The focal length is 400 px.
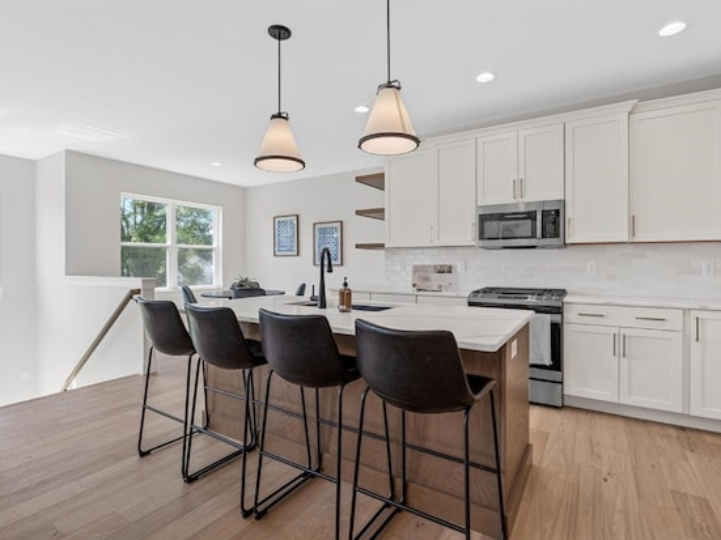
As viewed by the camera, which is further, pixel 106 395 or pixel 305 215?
pixel 305 215

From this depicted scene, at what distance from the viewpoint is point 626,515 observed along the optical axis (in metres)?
1.85

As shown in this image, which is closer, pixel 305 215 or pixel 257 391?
pixel 257 391

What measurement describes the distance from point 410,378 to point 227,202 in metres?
6.08

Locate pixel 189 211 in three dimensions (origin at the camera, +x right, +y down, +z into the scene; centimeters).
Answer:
(-267, -92, 632)

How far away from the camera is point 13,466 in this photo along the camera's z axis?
2.29 m

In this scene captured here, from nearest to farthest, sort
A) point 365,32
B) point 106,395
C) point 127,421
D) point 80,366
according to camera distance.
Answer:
point 365,32 < point 127,421 < point 106,395 < point 80,366

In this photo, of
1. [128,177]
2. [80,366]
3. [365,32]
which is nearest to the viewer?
[365,32]

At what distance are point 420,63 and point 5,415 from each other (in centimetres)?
395

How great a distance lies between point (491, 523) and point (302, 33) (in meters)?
2.81

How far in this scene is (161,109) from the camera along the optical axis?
3656mm

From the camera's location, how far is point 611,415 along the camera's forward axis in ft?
10.0

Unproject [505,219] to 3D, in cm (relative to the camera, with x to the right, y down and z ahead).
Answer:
(131, -46, 361)

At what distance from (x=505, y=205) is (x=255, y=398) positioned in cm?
264

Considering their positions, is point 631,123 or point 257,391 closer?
point 257,391

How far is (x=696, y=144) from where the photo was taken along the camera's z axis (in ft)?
9.52

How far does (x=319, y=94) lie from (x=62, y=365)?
4.61 m

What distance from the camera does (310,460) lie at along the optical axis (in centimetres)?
220

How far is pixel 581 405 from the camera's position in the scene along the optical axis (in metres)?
3.19

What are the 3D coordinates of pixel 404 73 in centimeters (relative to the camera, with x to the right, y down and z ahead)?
(33, -146, 298)

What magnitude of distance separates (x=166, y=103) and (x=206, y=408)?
2604 millimetres

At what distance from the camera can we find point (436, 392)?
1.37 m

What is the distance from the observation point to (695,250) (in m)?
3.13
